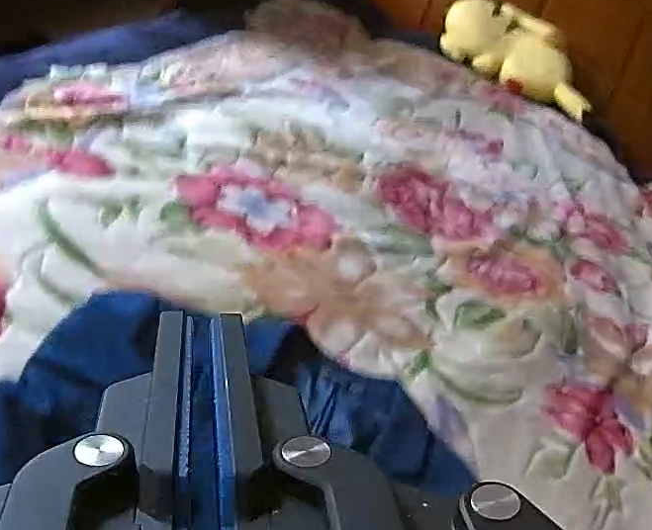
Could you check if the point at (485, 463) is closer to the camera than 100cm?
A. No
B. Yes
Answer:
B. Yes
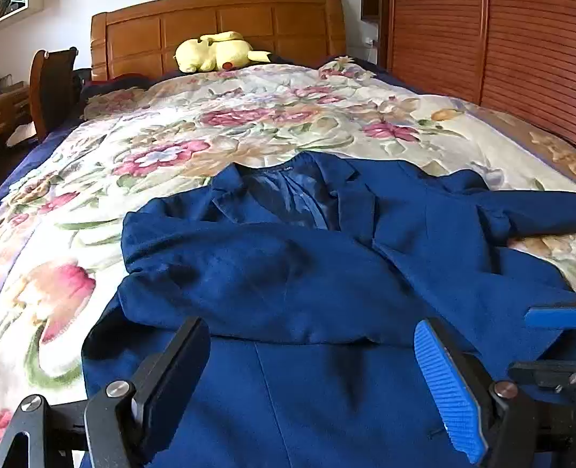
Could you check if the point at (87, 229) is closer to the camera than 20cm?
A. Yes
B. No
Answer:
B. No
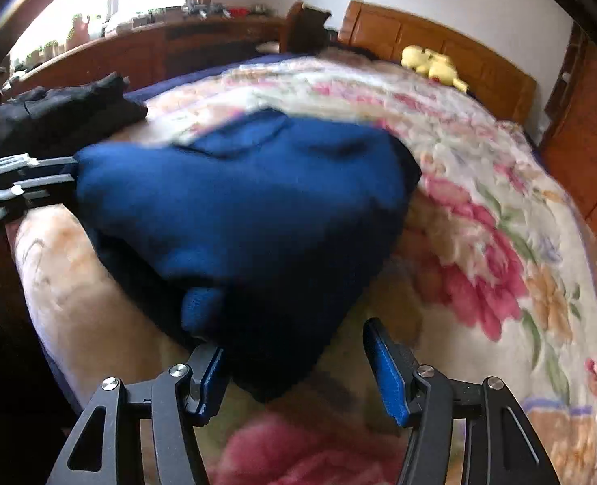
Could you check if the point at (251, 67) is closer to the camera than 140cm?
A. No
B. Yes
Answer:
B. Yes
